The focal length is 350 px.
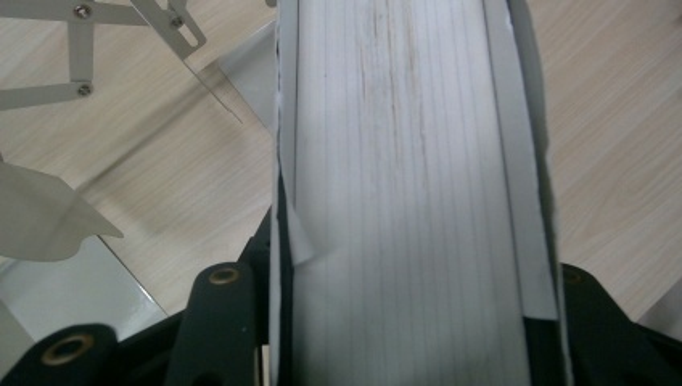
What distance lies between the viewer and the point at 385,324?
0.07m

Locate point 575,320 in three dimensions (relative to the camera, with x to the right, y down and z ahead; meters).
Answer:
(0.041, 0.023, 0.061)

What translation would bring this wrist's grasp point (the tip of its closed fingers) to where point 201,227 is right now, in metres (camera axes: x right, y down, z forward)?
(-0.123, 0.020, 0.169)

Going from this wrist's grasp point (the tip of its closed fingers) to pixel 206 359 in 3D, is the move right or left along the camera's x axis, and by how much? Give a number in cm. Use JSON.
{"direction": "left", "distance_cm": 3.0}

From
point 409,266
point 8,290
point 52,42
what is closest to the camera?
point 409,266

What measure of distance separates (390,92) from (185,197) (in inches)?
10.03

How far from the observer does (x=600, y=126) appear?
11.64 inches

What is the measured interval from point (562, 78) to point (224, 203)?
12.15 inches

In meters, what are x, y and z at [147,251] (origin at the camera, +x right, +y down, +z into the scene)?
(-0.157, 0.047, 0.280)

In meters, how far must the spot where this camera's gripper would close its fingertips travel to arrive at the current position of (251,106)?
0.22

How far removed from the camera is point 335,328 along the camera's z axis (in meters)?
0.07

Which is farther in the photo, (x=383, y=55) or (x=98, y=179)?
(x=98, y=179)

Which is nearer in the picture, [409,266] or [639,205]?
[409,266]

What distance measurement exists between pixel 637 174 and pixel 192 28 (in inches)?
14.91

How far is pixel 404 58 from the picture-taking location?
0.07 m

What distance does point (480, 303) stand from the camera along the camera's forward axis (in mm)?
64

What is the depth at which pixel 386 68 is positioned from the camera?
0.07 meters

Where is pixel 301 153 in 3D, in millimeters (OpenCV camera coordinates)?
(-8, -8, 73)

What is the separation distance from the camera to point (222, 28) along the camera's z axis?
12.17 inches

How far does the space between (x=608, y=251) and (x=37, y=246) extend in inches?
15.04

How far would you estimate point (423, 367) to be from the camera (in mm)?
64

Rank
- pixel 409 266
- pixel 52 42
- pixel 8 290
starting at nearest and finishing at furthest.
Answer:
1. pixel 409 266
2. pixel 8 290
3. pixel 52 42

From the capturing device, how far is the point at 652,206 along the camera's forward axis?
28.5 cm

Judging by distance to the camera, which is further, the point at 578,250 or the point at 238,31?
the point at 238,31

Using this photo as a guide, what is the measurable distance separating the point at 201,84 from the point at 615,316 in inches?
12.42

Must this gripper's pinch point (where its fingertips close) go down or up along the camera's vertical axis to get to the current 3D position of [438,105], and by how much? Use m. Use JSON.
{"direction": "up", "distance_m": 0.026}
